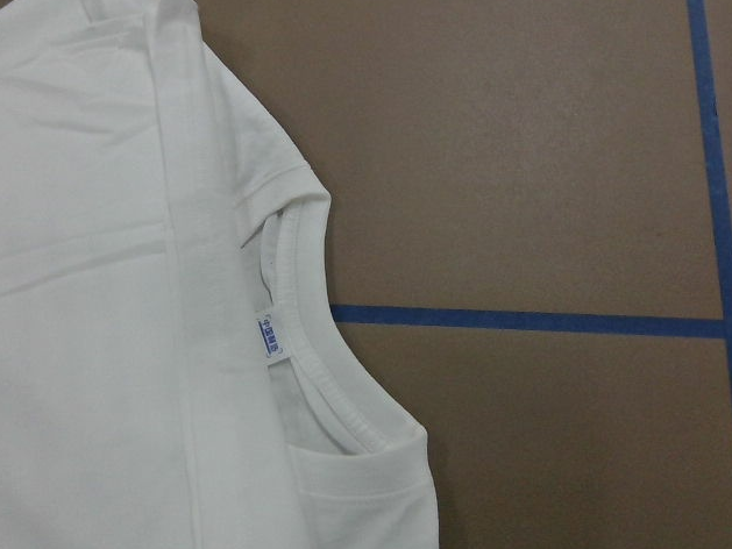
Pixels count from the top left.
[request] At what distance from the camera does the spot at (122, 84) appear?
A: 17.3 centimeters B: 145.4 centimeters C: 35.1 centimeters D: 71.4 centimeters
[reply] C
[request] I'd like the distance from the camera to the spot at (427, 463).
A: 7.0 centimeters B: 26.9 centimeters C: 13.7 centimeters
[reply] B
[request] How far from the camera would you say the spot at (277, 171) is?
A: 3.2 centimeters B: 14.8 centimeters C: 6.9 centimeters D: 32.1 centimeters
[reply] D
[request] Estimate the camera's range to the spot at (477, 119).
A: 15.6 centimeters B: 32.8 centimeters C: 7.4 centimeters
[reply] B
